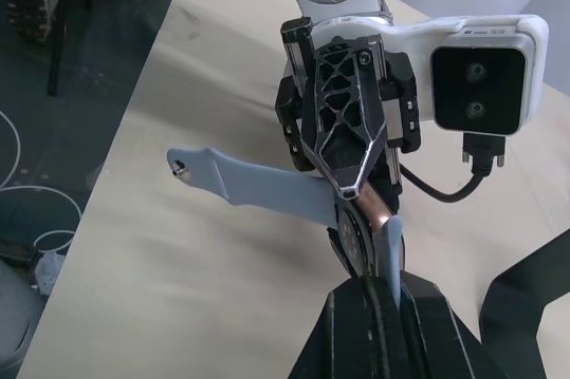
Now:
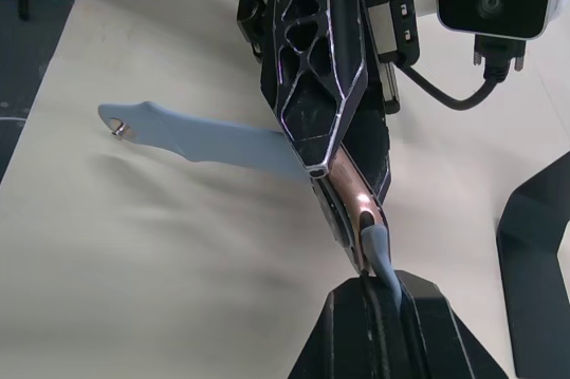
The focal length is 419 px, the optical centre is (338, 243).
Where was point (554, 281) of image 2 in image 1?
[533, 362]
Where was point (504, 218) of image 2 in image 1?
[486, 303]
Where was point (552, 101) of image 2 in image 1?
[532, 190]
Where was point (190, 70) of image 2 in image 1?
hidden
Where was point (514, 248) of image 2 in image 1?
[496, 331]
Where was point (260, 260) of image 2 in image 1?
[270, 345]
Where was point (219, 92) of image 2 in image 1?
hidden
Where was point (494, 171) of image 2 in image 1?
[478, 258]
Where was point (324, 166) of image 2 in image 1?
moved
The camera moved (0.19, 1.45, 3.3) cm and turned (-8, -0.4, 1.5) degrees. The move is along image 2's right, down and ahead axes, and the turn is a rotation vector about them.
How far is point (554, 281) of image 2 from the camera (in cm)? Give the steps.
In image 1: (533, 362)
Lens distortion: small
Corrected for the turn = (533, 362) rotated by (8, 0.4, -1.5) degrees = (533, 296)
Parallax in x = 533 - 554 = -21 px
Pixels from centre = 533 - 338 = 195 px
Depth = (focal length · move right - pixels from centre · move ahead) / parallax = (419 · 0.19 - 195 · 3.3) / (-21) = (79.61 - 643.5) / (-21) = -563.89 / (-21) = 26.9 cm
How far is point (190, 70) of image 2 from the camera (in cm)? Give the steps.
In image 1: hidden, so can't triangulate
Estimated depth ≈ 20.8 cm
